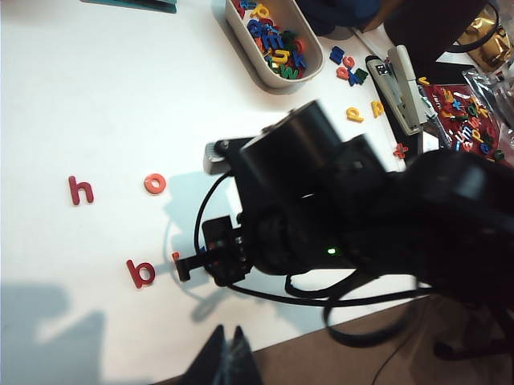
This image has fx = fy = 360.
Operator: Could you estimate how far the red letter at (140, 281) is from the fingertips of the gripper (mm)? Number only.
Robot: 323
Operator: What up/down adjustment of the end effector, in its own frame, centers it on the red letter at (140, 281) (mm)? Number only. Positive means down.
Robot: 191
